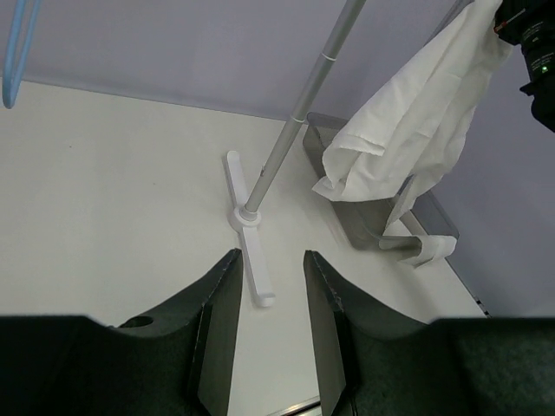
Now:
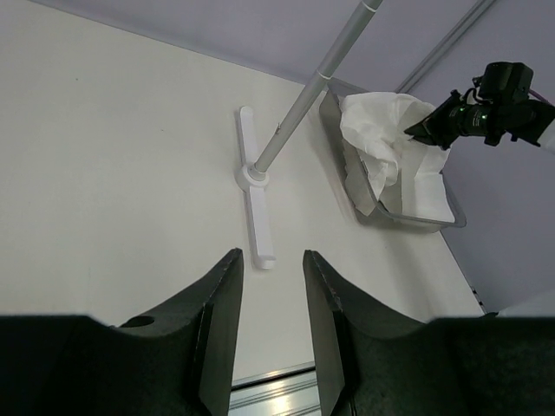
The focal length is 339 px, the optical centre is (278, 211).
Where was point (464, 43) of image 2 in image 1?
hidden
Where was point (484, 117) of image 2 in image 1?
moved
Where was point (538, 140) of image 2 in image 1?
moved
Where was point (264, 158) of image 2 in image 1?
[253, 198]
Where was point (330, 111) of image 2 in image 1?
[313, 143]
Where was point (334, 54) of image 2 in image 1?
[303, 99]
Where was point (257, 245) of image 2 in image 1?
[255, 284]
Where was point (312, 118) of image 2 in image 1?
[298, 153]
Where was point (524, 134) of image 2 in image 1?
moved
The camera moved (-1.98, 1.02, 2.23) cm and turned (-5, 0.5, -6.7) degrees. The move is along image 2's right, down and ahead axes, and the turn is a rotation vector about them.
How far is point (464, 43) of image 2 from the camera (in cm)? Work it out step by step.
Match in image 1: hidden, so can't triangulate
Estimated depth ≈ 94.3 cm
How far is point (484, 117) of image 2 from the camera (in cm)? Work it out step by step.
Match in image 1: it moved, so can't triangulate
Estimated depth ≈ 56.2 cm
